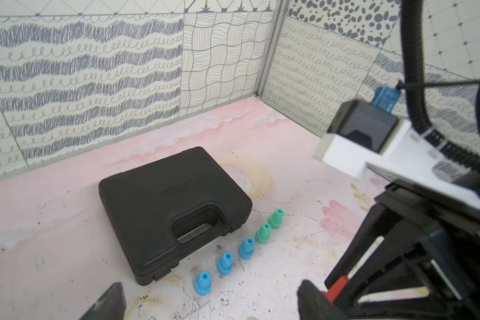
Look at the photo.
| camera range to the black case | 40.7 cm. |
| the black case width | 22.8 cm. |
